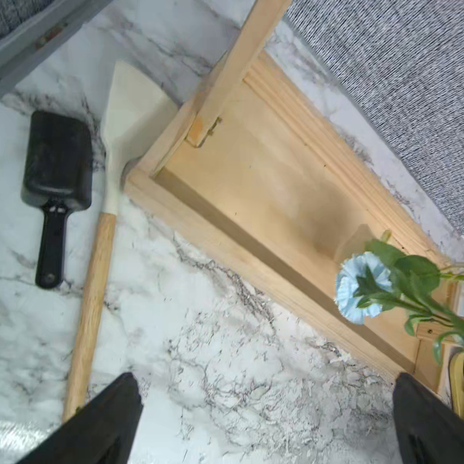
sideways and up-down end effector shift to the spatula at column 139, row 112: 5 in left, then 3 in up
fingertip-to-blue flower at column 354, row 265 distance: 8 in
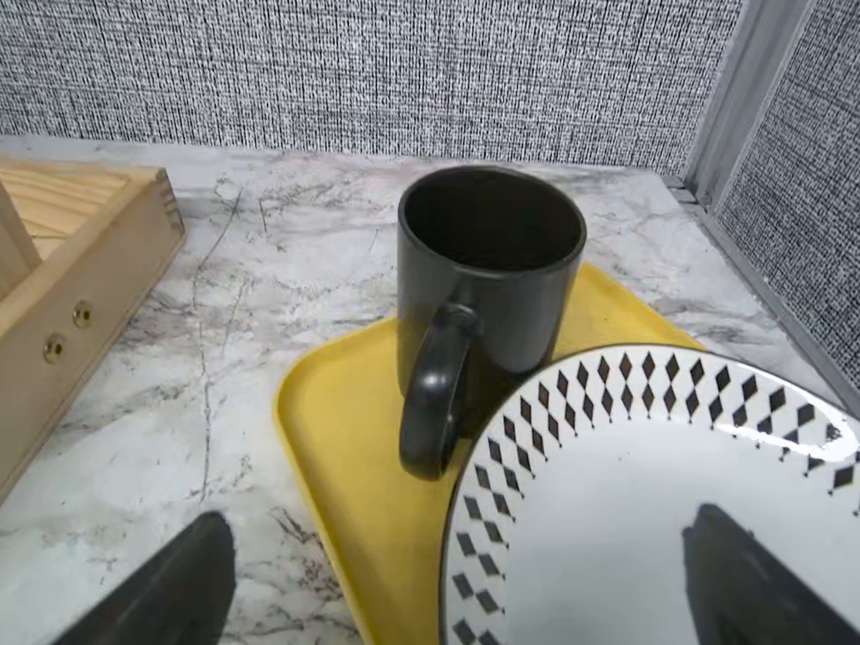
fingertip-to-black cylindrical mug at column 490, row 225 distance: 6 in
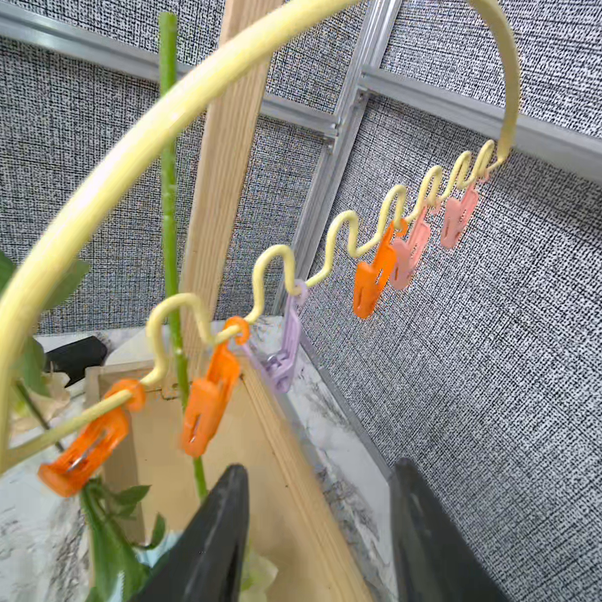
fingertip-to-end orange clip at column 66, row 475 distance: 4 in
